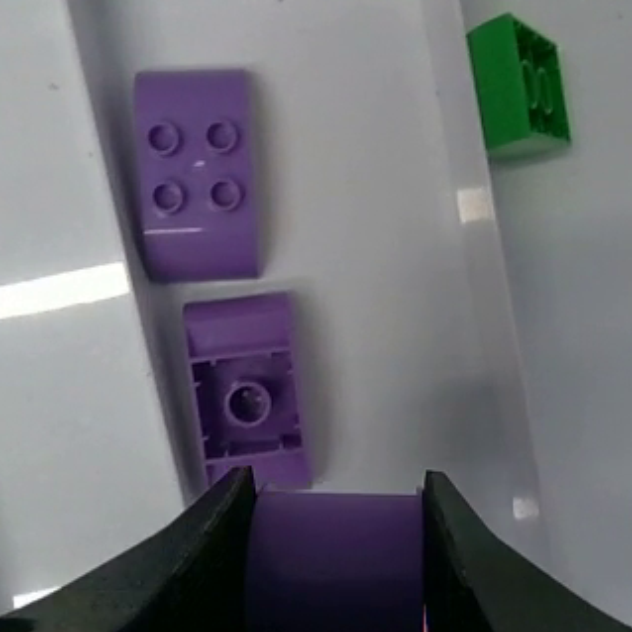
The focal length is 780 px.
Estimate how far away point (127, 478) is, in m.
0.25
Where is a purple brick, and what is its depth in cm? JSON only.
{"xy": [193, 117], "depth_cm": 21.7}
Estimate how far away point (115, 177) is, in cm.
21.5
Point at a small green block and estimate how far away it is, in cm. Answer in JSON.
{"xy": [514, 58], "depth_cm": 21.3}
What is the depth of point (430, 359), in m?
0.25
